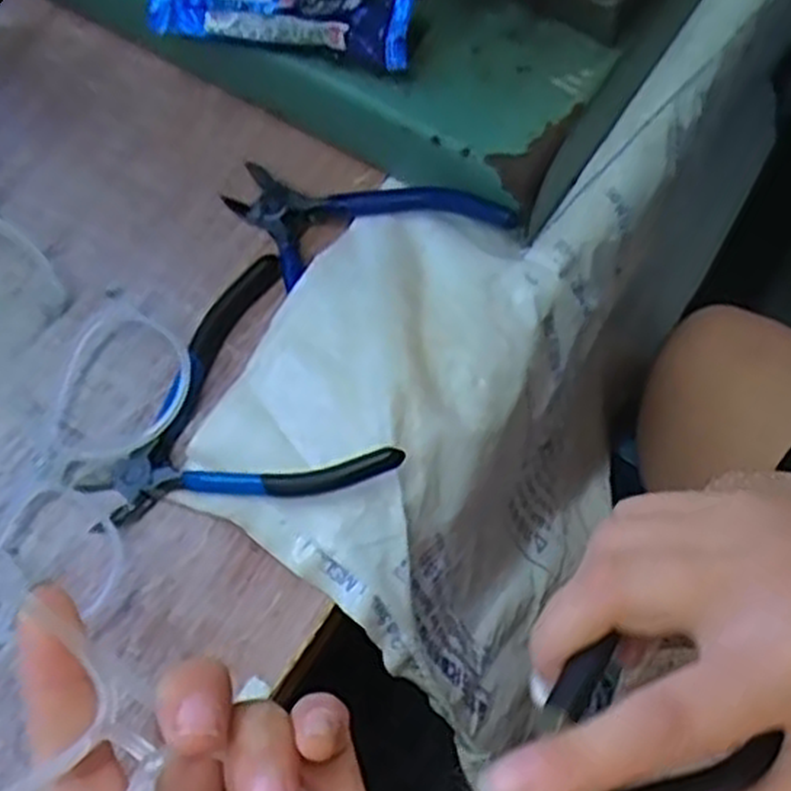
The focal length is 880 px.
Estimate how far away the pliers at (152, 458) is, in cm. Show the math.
Edges: (80, 489), (403, 454)
Actual size across the view ~ 12.5 cm
Size in pixels = sqrt((403 - 80)**2 + (489 - 454)**2) = 325 px
Depth = focal length * actual size / size in pixels = 880 * 12.5 / 325 = 33.8 cm
